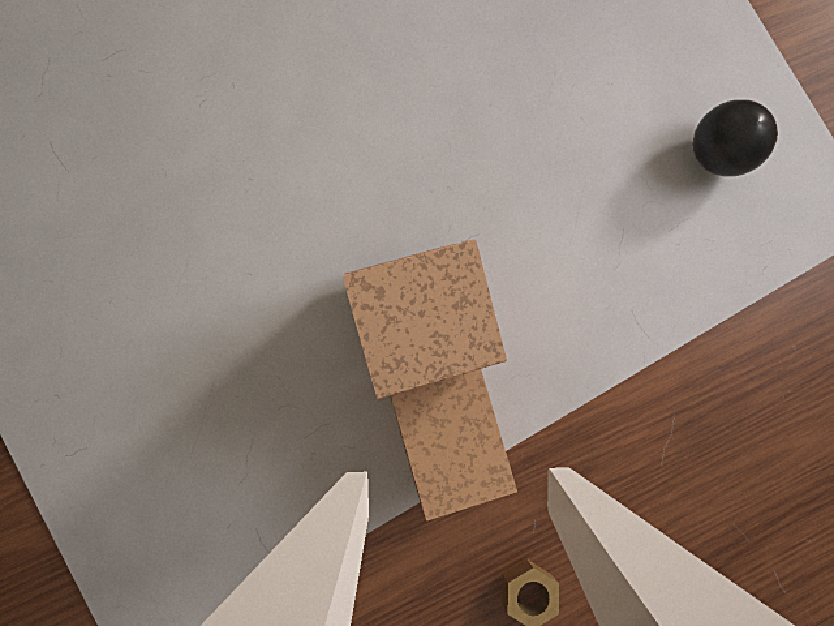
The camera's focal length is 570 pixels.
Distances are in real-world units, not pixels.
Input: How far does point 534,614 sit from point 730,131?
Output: 26 centimeters
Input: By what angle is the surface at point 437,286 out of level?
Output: 11 deg
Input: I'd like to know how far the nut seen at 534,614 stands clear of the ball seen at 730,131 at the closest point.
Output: 23 centimeters
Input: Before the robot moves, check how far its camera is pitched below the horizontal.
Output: 83 deg
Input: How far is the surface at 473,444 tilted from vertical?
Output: 90 deg
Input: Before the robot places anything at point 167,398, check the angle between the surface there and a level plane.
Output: 0 deg
